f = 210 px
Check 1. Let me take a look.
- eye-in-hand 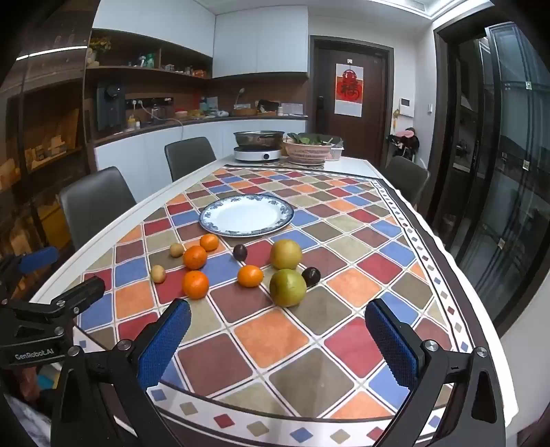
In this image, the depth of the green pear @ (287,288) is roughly 251 mm.
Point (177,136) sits 1336 mm from the camera.
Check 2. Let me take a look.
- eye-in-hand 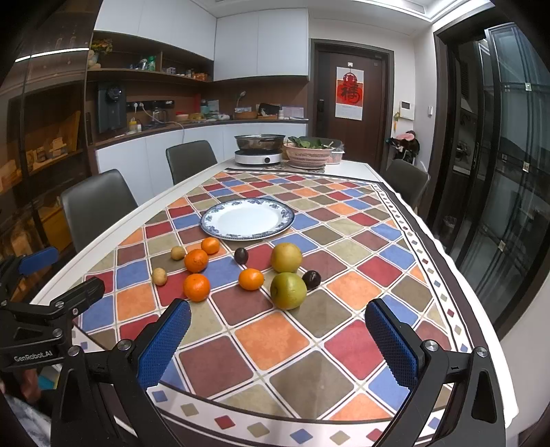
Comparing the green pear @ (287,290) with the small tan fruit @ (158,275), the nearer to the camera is the green pear.
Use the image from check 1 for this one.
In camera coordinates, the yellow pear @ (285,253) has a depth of 313 mm.
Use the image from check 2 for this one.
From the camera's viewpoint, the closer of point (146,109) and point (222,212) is point (222,212).
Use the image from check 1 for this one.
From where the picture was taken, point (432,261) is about 356 mm away.
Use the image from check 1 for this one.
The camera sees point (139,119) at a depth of 1272 mm.
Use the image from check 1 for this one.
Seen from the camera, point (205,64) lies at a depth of 1685 mm.
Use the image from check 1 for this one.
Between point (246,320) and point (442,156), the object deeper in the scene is point (442,156).
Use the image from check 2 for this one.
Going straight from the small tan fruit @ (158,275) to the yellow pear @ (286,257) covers 202 mm.
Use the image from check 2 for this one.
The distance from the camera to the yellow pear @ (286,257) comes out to 315 mm.
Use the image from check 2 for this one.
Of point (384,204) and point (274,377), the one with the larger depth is point (384,204).
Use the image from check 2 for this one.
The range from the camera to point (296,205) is 583 mm.
